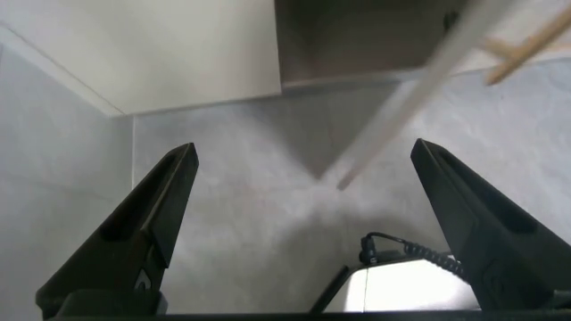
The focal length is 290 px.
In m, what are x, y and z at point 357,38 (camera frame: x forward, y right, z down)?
(0.710, 0.180, -0.306)

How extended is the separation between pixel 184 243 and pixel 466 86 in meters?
0.919

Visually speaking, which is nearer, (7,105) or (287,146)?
(7,105)

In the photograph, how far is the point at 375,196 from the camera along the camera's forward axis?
2.570ft

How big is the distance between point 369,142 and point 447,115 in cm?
24.7

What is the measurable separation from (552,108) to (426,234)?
55.2cm

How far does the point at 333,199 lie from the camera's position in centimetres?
78.2

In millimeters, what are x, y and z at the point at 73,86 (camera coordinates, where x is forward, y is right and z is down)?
(587, -432, -156)

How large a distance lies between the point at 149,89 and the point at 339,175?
512 millimetres

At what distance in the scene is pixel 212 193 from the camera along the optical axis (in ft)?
2.566

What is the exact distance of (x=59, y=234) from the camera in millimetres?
522

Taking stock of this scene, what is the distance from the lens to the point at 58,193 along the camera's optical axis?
1.755 feet

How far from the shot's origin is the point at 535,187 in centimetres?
79.0

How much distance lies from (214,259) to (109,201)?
291 mm

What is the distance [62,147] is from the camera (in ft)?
1.839

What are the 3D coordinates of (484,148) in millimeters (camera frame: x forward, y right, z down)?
(814, 571, -41)

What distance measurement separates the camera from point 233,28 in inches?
19.04

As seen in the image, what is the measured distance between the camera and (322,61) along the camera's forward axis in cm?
71.1

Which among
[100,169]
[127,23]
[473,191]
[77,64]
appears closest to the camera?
[473,191]

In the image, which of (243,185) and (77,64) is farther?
(243,185)

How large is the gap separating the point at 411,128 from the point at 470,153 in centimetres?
17.8

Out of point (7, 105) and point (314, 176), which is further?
point (314, 176)

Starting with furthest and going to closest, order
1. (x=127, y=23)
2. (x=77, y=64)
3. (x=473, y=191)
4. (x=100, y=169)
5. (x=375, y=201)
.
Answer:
(x=375, y=201), (x=100, y=169), (x=77, y=64), (x=127, y=23), (x=473, y=191)
